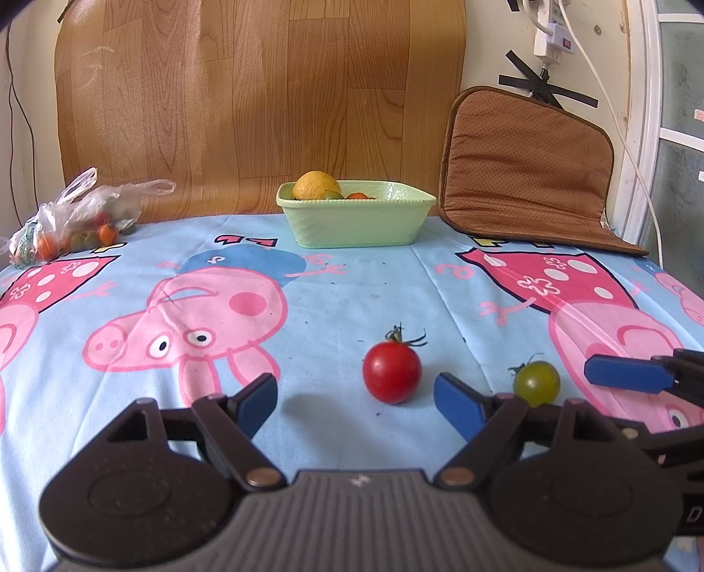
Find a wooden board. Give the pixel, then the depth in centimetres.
<259, 101>, 41.2 cm
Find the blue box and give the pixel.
I don't see a blue box.
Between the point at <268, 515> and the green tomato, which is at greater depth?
the green tomato
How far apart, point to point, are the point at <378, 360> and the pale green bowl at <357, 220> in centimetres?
19.8 cm
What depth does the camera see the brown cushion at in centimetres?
48.2 cm
